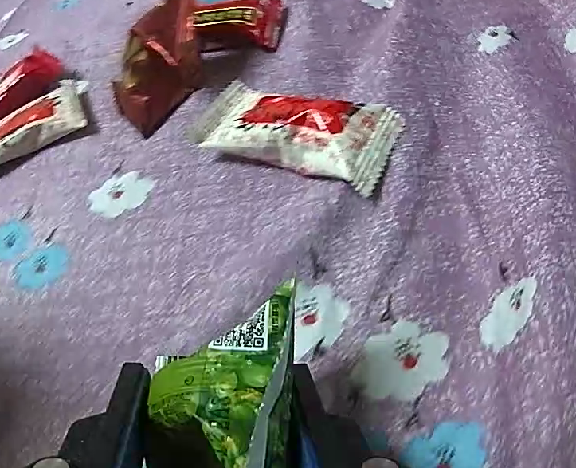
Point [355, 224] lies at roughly 155 millimetres from the camera.
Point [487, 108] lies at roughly 173 millimetres from the camera.
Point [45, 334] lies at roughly 148 millimetres from the camera.
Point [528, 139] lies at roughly 160 millimetres from the camera.
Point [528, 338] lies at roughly 123 millimetres from the camera.
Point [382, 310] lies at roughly 137 millimetres from the camera.
